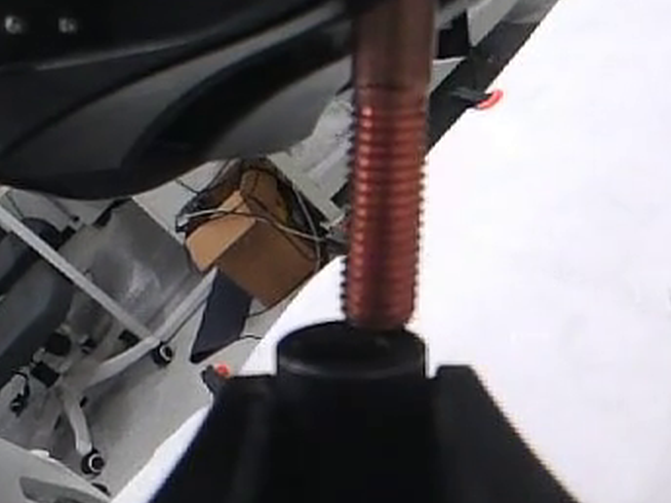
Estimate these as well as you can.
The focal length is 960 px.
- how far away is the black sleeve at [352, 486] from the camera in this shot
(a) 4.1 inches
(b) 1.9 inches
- (a) 4.1 inches
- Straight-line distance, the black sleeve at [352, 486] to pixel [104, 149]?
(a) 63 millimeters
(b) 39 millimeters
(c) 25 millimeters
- (a) 63 millimeters
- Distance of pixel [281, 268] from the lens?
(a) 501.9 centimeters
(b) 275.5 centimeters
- (b) 275.5 centimeters
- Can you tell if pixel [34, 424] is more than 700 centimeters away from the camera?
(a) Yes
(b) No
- (b) No
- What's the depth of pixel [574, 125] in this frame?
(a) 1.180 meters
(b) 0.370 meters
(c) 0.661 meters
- (c) 0.661 meters
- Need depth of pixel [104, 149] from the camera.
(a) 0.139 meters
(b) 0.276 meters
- (a) 0.139 meters
